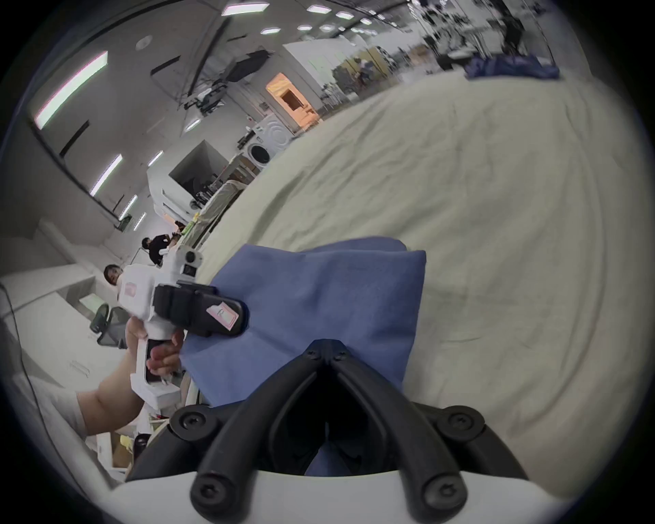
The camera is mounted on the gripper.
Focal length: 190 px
Query: Depth reading at the spot at <172, 213>? Use m.
Result: about 5.54 metres
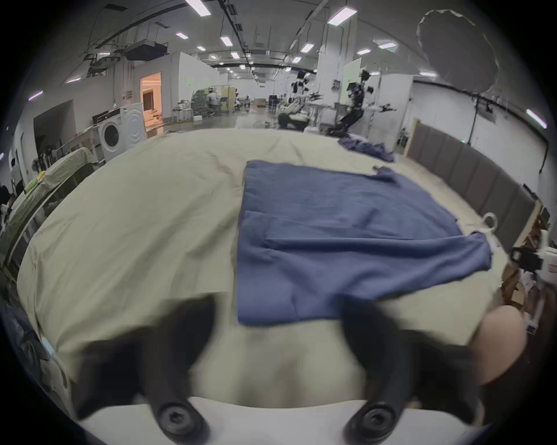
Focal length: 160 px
Query: Depth reading at the spot at <180, 215>? Use m.
Result: about 0.22 metres
